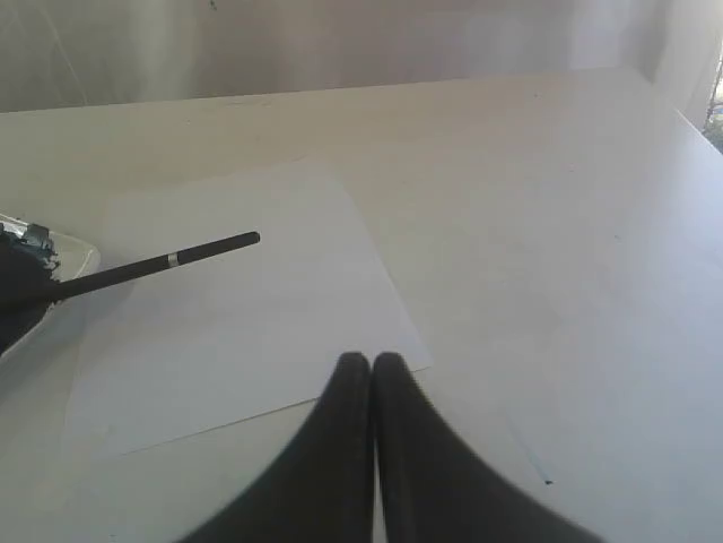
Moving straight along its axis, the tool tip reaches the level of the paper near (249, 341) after 21.5cm.
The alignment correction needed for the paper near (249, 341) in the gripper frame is 7.1cm left and 10.8cm down.
